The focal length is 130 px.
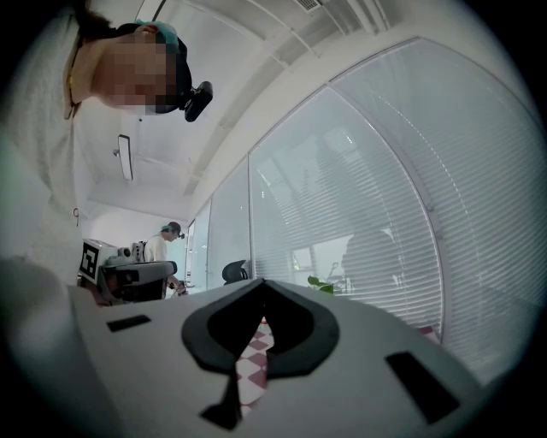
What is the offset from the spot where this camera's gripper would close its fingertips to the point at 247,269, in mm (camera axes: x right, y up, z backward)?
(-175, -378, -916)

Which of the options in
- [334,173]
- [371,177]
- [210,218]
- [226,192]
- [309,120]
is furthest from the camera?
[210,218]

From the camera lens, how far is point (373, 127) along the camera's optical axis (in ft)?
1.64

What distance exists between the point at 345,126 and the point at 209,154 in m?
2.79

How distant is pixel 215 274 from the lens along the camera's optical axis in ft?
4.85

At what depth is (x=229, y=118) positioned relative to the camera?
1.93 m

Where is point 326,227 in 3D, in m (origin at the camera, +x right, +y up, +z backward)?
(0.297, -0.052, -0.641)

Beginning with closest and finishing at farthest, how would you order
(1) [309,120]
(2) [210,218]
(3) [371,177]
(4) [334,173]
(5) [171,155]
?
(3) [371,177] → (4) [334,173] → (1) [309,120] → (2) [210,218] → (5) [171,155]

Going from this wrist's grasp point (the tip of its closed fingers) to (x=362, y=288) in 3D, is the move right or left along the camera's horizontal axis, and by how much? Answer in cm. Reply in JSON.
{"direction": "right", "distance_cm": 41.3}

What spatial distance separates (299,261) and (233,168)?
1465mm

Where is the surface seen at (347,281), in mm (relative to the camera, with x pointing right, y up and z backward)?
(358, -292, -503)

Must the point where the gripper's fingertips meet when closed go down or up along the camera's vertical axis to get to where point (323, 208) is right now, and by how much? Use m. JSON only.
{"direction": "up", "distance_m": 0.107}

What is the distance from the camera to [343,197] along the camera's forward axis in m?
0.60

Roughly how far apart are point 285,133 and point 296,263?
1063 millimetres

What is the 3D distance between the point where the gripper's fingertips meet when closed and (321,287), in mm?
475

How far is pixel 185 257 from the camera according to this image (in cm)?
330.0

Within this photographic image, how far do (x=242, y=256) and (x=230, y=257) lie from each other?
0.24m

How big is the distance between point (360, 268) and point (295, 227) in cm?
42.2

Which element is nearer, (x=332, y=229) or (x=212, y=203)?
(x=332, y=229)

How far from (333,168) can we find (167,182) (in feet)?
13.71

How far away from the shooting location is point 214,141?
2302 millimetres

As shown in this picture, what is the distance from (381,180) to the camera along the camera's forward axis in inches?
18.43

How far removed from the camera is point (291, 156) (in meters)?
0.92

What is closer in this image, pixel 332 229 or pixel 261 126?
pixel 332 229

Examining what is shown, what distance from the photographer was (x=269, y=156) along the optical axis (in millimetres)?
1120

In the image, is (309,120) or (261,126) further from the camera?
(261,126)

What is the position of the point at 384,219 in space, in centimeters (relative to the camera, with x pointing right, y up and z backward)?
(49.1, -0.5, -44.4)
